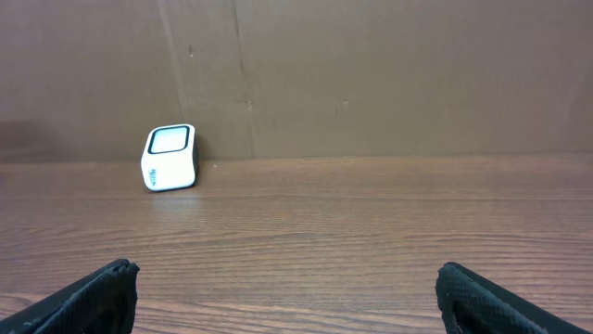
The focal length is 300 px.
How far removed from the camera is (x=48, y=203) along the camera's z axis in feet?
1.778

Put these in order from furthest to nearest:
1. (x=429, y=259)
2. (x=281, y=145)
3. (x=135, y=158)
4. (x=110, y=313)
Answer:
(x=135, y=158) > (x=281, y=145) > (x=429, y=259) > (x=110, y=313)

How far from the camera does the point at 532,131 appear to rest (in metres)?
0.567

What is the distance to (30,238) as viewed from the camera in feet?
1.464

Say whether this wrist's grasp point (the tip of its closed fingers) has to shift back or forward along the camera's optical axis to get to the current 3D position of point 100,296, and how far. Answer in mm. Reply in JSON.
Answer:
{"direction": "back", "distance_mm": 20}

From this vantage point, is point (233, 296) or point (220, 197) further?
point (220, 197)

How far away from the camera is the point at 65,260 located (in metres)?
0.396

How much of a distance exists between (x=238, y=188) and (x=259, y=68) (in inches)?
9.23

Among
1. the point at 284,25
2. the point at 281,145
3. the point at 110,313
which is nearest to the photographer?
the point at 110,313

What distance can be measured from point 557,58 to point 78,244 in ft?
2.687

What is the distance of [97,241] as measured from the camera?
0.427 m

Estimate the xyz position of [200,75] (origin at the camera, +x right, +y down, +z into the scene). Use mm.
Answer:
(-186, -180, 599)

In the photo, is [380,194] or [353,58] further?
[353,58]

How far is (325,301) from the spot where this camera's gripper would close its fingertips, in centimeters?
24.0

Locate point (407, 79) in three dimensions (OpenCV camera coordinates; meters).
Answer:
(0.210, -0.160, 0.554)

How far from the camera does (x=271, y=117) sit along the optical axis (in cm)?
61.9

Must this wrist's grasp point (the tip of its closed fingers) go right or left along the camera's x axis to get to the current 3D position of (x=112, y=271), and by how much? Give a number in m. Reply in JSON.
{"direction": "left", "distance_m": 0.049}

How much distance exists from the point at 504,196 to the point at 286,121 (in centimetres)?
39.9

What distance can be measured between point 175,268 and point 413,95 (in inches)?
19.45

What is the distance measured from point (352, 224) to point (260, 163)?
0.273m

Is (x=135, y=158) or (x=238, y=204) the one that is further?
(x=135, y=158)

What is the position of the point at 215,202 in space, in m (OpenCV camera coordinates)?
(-0.131, 0.062, 0.503)

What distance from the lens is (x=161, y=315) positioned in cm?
30.6

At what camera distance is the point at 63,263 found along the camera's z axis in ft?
1.276

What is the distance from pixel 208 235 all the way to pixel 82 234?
0.199 m

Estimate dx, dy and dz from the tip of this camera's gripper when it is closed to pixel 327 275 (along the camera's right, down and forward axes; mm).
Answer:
(39, 89, 246)

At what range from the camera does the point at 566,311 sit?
0.916 feet
